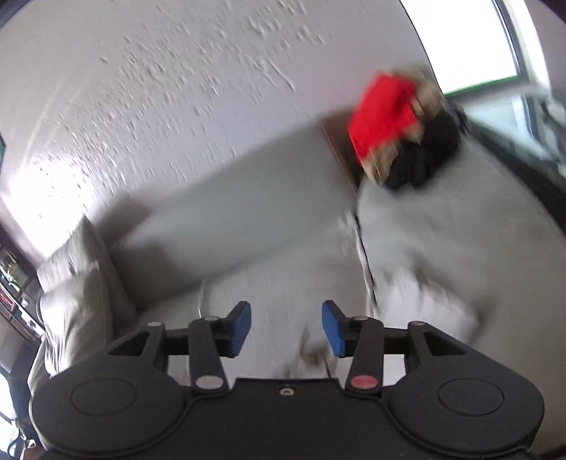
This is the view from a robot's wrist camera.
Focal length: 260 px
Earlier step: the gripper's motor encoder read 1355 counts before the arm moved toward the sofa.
Q: For this image, determine the depth of pixel (269, 107). (in inches)
A: approximately 26.8 inches
Q: Find the distance between the spot at pixel (424, 308) and the camera. (in inches)
A: approximately 12.1 inches
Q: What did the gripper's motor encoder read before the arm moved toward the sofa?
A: The gripper's motor encoder read 1355 counts.
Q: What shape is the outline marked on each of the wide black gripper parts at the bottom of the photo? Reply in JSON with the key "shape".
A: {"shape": "oval"}
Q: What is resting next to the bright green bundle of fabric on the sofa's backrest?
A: The bundle is red, tan and black, not green.
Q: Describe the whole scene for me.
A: A black two-fingered gripper reaches toward a grey sofa that appears tilted in the view, with pale fabric lying on the seat. A bundle of red, tan and black fabric rests on the sofa, and cushions sit at the left end. Behind it is a light wall with a speckled pattern, and there is a bright window at the upper right.
